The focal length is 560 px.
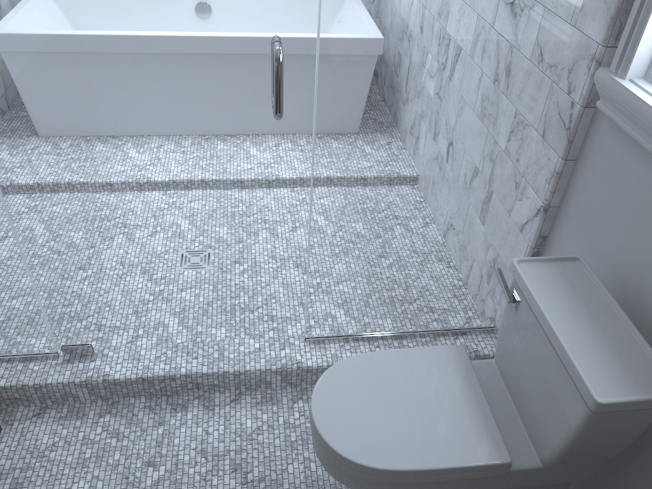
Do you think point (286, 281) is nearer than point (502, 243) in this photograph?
Yes

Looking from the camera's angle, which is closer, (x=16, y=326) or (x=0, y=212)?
(x=16, y=326)

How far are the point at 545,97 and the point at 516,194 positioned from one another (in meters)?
0.69

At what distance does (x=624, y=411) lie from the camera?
115 centimetres

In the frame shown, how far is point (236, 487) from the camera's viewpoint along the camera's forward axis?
1.68 metres

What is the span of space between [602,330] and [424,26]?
3815 millimetres

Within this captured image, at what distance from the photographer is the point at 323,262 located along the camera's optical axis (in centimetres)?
376

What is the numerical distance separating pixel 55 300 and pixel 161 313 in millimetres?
657

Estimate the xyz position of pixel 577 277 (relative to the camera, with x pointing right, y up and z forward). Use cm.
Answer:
(63, -8, 141)

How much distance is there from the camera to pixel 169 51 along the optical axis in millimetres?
4112

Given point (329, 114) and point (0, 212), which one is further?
point (329, 114)

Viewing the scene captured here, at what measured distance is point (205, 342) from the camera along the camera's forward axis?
10.7ft

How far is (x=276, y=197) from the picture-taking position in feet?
13.1

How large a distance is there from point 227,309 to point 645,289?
2460mm

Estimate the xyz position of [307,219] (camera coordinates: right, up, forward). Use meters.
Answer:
(-0.13, 0.17, 3.92)

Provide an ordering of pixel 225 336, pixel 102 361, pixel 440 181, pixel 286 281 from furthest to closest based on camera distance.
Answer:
1. pixel 440 181
2. pixel 286 281
3. pixel 225 336
4. pixel 102 361

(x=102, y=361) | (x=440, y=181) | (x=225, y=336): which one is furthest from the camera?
(x=440, y=181)

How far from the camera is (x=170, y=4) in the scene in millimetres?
4696

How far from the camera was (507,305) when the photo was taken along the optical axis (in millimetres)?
1493

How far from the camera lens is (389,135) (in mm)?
4735

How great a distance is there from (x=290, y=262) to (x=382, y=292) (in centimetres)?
69

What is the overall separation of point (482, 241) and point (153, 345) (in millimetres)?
2372

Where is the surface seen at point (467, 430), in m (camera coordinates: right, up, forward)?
(0.34, -0.44, 1.34)
